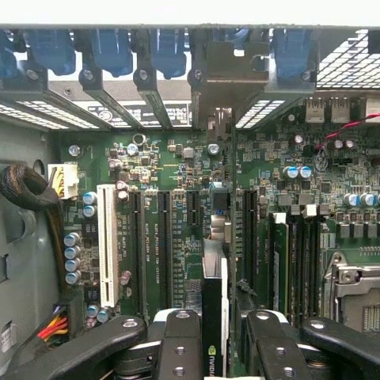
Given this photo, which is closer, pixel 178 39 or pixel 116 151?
pixel 178 39

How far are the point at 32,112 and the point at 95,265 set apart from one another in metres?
0.120

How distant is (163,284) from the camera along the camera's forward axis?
22.9cm

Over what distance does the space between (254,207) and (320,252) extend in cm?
6.1

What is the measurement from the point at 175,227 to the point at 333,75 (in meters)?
0.140

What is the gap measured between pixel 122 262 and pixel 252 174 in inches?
4.53

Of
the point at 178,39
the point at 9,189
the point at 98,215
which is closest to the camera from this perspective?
the point at 178,39

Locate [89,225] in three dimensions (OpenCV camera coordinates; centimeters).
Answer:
(-7.3, 2.6, 22.8)

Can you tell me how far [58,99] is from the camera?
136 mm

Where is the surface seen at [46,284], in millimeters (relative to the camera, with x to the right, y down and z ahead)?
(-99, 65, 216)

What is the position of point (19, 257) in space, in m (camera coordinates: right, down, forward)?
(-0.101, 0.040, 0.186)

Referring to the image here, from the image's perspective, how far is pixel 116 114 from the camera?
171 millimetres

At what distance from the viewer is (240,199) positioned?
22.5 centimetres

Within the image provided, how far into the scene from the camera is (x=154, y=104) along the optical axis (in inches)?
5.70

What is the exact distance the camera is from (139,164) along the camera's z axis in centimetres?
22.7

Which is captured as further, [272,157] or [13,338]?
[272,157]

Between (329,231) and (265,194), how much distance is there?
57 millimetres

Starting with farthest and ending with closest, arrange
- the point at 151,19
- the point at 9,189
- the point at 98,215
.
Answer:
the point at 98,215 > the point at 9,189 > the point at 151,19

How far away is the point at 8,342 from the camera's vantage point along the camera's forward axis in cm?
17.4

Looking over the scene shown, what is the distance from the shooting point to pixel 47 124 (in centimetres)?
19.5

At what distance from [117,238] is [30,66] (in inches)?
5.48

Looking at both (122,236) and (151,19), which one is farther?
(122,236)

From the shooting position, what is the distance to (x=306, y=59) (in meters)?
0.105
